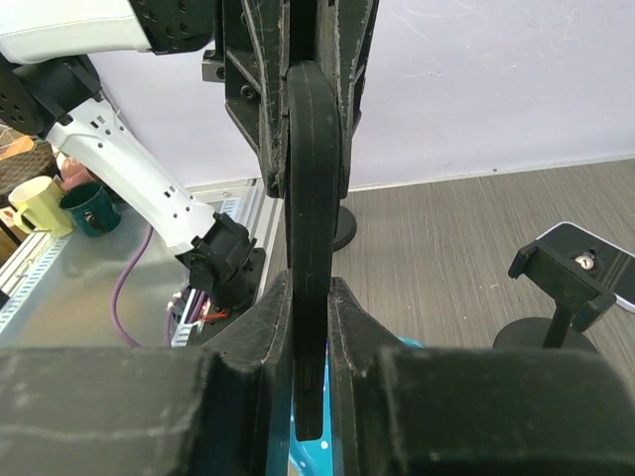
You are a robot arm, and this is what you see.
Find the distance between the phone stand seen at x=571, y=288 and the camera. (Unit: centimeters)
30.5 cm
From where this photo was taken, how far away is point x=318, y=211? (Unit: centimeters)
10.6 cm
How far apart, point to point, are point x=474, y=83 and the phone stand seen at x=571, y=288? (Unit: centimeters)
45.9 cm
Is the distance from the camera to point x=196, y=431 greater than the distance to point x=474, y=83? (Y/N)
N
